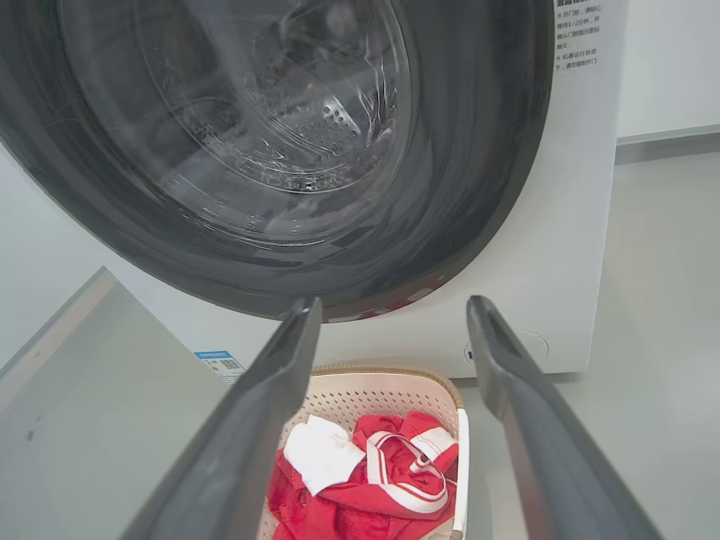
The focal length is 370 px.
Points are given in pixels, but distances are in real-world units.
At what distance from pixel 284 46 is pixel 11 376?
4.085 feet

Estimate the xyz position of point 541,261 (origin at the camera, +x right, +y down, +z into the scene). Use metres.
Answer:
(0.200, -0.011, 0.389)

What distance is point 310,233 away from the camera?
42.6 centimetres

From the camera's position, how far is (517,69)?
0.875ft

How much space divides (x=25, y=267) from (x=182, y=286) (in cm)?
97.9

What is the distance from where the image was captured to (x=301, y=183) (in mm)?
425

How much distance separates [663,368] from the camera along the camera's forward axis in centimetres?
48.8

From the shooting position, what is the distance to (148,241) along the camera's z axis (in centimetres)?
46.1

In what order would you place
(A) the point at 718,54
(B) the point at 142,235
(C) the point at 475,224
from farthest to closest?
(A) the point at 718,54, (B) the point at 142,235, (C) the point at 475,224

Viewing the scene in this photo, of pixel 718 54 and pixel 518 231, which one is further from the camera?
pixel 718 54

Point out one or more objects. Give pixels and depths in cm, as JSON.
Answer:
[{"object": "round door", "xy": [453, 187], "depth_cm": 33.7}]

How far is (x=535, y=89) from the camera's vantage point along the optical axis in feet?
0.889

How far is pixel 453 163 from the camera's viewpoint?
32.7 centimetres

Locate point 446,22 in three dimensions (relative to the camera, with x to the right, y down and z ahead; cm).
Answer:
(6.2, -17.7, 26.9)

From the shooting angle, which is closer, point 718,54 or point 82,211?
point 82,211

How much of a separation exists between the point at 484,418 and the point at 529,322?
0.182 metres

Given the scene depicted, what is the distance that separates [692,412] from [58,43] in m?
0.813

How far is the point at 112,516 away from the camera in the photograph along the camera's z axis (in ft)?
2.070
